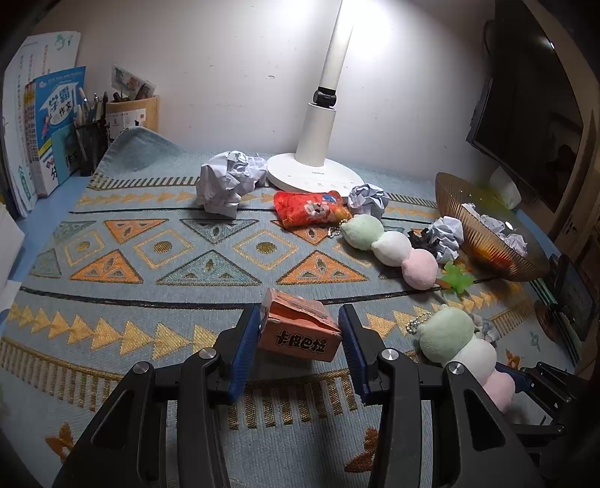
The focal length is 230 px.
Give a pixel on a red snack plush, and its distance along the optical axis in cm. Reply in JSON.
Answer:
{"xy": [311, 208], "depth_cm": 24.2}

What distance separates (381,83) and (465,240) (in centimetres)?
32.2

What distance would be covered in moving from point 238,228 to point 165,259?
0.262 feet

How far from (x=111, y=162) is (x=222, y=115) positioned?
7.97 inches

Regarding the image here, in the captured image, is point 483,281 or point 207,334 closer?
point 207,334

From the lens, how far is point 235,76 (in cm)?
29.3

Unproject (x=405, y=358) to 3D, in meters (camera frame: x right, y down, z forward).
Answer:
(0.040, 0.039, 0.071)

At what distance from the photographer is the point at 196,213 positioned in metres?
0.234

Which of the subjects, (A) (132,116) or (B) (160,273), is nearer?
(B) (160,273)

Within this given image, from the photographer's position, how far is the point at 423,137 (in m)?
0.417

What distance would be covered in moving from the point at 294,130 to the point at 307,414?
1.359 feet

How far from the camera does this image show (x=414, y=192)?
42.5cm

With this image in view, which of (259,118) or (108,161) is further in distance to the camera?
(259,118)

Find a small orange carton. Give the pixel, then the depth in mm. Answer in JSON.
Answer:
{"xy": [300, 330], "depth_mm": 101}

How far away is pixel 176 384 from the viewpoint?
0.208ft

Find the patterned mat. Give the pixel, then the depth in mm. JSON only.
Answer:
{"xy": [150, 270], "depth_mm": 164}

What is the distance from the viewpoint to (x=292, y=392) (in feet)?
0.396

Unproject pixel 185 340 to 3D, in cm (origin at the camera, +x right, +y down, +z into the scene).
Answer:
(-7.4, 5.9, 13.0)

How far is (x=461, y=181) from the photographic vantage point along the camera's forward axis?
0.370 meters

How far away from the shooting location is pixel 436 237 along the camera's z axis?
0.834 feet
